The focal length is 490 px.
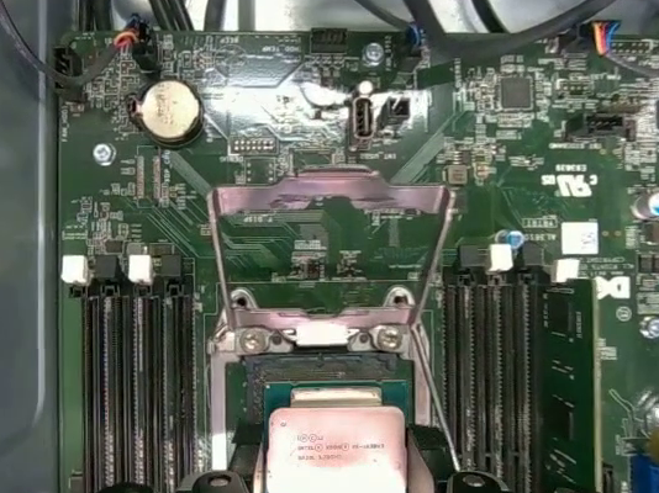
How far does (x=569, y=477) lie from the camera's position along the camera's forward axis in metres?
0.155

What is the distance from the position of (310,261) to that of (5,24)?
0.374 feet

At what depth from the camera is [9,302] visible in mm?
139

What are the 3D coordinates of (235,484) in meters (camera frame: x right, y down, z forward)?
(-0.021, 0.053, 0.106)

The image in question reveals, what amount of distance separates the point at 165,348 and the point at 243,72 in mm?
101

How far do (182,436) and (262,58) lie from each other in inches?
5.34

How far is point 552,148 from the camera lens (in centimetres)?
18.1

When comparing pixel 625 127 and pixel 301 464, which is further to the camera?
pixel 625 127

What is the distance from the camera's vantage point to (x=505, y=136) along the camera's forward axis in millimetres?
180

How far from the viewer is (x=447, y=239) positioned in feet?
0.579

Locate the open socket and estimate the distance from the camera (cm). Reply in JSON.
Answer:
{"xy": [335, 380], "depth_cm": 15.8}

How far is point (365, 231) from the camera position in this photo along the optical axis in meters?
0.174

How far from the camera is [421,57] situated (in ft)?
0.547

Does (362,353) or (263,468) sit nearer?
(263,468)

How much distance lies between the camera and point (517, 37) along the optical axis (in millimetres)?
174

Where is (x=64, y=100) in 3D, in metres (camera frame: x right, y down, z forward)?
(-0.092, -0.051, 0.166)

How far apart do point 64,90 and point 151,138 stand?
0.103ft

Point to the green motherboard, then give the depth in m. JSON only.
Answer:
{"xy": [507, 141], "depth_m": 0.180}

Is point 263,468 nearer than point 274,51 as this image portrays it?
Yes
